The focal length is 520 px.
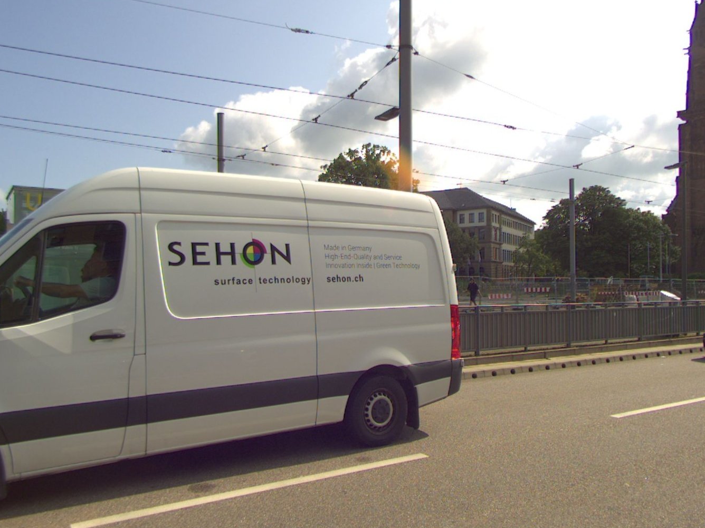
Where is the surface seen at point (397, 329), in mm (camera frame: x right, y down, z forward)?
(447, 643, 5310)

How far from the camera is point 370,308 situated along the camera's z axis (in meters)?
5.18

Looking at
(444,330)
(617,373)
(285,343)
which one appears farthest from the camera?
(617,373)

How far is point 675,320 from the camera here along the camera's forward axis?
1460cm

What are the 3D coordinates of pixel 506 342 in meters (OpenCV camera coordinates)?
(1.81, 0.89, 6.21)

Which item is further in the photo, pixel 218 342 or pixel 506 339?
pixel 506 339

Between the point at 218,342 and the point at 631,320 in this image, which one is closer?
the point at 218,342

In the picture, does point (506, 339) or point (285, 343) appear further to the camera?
point (506, 339)

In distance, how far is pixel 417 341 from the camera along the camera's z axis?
544 cm

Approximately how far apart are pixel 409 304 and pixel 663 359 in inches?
346

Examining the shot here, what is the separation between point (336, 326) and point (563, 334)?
8528 mm

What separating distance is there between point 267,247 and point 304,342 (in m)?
0.90

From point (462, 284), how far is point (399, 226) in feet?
3.41

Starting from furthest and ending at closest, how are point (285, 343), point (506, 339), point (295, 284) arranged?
point (506, 339)
point (295, 284)
point (285, 343)

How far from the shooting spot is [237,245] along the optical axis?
4.57 m

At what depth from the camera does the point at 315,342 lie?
479 centimetres

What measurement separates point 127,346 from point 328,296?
1836 millimetres

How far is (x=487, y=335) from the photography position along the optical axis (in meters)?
6.03

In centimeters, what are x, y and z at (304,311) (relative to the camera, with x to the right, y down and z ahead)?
(-44, 42, 476)

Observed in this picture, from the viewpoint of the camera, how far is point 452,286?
583 cm

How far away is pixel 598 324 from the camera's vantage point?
1257 centimetres

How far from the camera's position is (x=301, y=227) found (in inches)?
194

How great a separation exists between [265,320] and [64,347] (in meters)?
1.68
